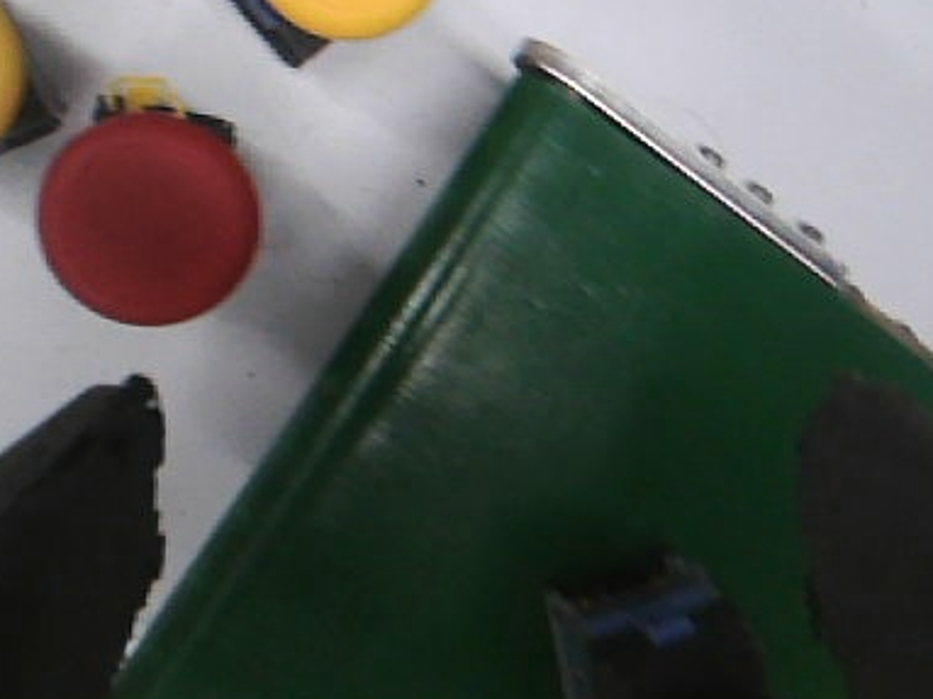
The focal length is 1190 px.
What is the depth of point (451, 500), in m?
0.236
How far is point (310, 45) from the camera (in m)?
0.261
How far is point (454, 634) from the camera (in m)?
0.237
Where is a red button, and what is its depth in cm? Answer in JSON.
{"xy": [152, 220], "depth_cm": 21.3}
